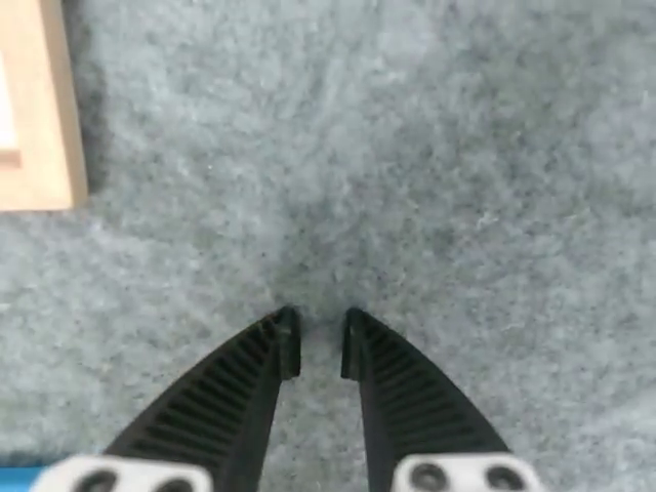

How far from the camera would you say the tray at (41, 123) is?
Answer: It's about 95 millimeters away.
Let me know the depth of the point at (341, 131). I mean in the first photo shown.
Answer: 105 millimeters.
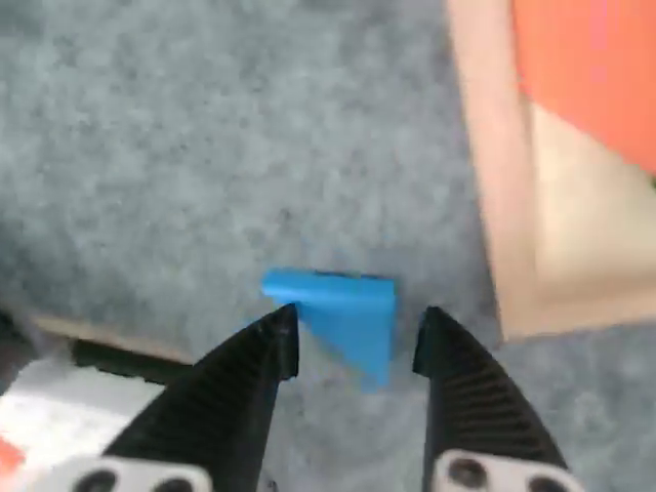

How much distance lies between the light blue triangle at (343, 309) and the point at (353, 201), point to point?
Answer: They're about 30 millimeters apart.
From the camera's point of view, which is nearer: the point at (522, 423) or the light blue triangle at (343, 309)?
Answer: The closer one is the point at (522, 423).
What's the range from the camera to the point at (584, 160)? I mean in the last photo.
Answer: The point at (584, 160) sits about 100 millimeters away.
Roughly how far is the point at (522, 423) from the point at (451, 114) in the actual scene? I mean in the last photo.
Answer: Roughly 63 millimeters in a straight line.
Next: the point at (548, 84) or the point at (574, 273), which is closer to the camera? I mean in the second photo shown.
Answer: The point at (548, 84), I think.
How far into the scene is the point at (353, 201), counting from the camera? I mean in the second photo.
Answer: About 112 millimeters from the camera.
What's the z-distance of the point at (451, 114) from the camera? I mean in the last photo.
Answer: I'd say 99 millimeters.
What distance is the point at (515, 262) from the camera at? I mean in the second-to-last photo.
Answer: 116 millimeters.
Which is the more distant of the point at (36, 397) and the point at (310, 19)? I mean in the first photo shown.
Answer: I think the point at (36, 397).
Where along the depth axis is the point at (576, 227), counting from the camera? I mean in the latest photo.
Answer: I'd estimate 109 millimeters.
